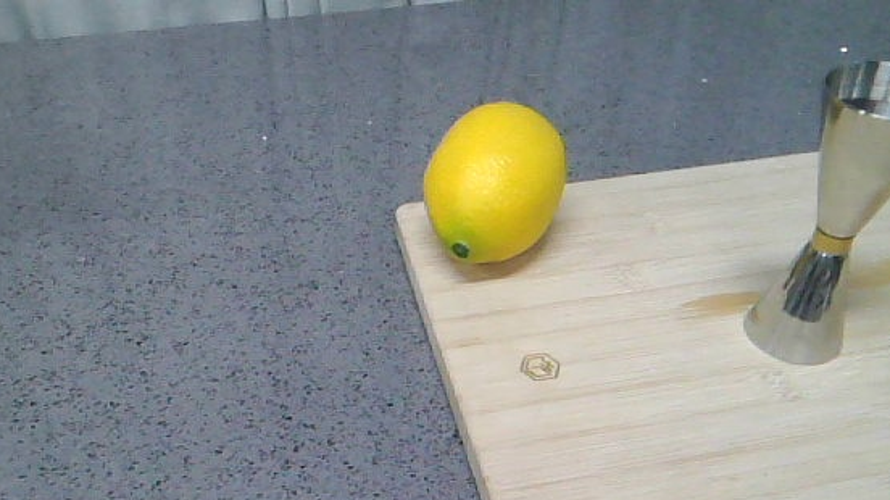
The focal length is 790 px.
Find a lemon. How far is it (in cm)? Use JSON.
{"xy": [497, 170], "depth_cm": 35.9}
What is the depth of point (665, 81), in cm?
58.0
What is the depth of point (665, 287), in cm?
38.5
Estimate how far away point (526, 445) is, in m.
0.315
